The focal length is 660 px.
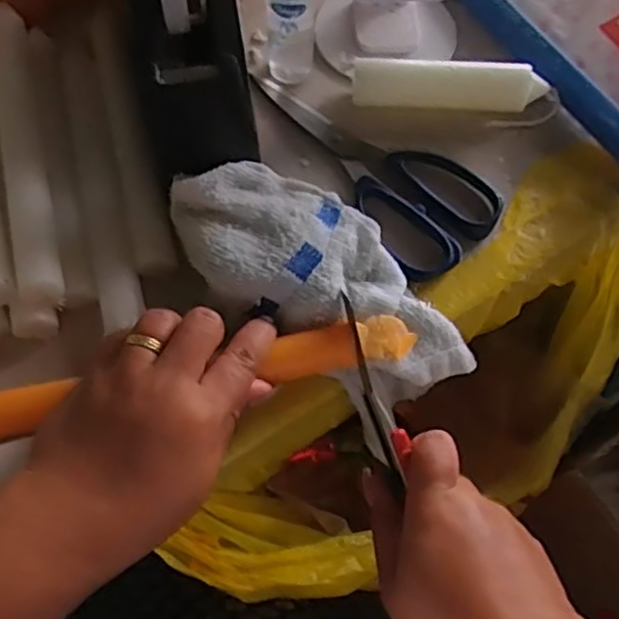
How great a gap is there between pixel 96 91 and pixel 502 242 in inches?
10.32

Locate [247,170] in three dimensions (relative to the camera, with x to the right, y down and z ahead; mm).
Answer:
(-33, -74, 348)

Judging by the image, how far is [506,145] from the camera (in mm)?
412

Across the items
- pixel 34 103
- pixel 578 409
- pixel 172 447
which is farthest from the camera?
pixel 578 409

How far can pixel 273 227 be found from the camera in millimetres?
339

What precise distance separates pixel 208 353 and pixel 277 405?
55 mm

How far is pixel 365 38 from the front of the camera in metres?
0.441

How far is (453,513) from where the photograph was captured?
289 mm

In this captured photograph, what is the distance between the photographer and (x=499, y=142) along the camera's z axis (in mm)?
413

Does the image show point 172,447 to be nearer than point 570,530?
Yes

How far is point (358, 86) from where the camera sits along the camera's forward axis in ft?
1.348

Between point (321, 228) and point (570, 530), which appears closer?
point (321, 228)

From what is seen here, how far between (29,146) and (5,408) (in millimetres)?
147

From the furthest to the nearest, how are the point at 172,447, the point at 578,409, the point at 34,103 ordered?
the point at 578,409 > the point at 34,103 > the point at 172,447

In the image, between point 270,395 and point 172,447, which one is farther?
point 270,395

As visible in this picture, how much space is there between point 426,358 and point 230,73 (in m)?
0.174

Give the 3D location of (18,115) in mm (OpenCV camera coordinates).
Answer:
(-165, -110, 372)

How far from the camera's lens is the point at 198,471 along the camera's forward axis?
281 mm

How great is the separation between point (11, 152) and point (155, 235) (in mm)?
90

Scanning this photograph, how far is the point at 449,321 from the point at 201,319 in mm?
137

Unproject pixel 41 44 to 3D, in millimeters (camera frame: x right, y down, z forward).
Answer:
(-167, -166, 410)

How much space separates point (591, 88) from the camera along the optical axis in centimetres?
40.2

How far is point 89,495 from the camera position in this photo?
0.866 feet
